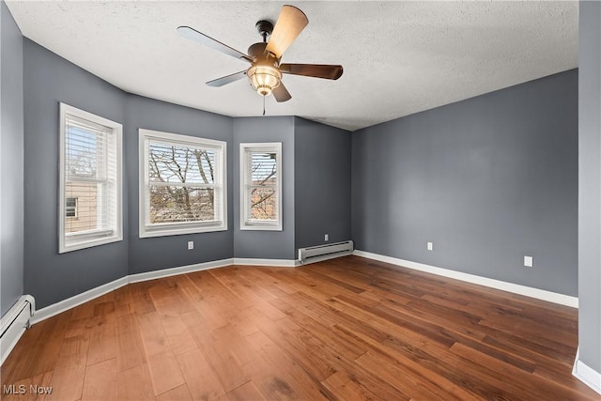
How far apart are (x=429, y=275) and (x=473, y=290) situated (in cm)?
62

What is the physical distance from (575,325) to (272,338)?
2.73m

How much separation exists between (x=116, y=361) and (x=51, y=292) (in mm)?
1319

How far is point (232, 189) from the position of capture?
406 cm

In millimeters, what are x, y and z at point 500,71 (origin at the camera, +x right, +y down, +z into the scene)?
(2201, -1413, 2584)

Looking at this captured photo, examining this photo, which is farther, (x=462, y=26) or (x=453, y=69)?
(x=453, y=69)

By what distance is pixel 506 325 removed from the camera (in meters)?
2.16

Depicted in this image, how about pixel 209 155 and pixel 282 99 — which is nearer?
pixel 282 99

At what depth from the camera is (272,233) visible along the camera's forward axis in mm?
4078

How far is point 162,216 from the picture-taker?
353 centimetres

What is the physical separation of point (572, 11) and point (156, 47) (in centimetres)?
335

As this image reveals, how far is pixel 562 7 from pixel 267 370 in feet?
10.8

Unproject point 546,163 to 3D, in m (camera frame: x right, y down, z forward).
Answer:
(2.83, -0.42, 2.72)

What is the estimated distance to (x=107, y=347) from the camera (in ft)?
5.96

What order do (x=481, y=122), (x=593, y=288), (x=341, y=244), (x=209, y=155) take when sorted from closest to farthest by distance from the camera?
(x=593, y=288)
(x=481, y=122)
(x=209, y=155)
(x=341, y=244)

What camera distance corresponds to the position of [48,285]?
228 centimetres

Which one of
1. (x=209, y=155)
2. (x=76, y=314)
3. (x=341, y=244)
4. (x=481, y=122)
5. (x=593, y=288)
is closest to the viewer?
(x=593, y=288)

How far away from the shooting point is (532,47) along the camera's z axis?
2152 millimetres

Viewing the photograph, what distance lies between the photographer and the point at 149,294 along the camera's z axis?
284cm

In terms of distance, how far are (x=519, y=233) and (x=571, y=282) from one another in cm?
64

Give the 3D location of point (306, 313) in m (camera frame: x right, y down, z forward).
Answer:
(0.06, 1.14, 2.38)

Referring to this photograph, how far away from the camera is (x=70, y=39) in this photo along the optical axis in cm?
210

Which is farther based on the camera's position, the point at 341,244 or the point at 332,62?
the point at 341,244
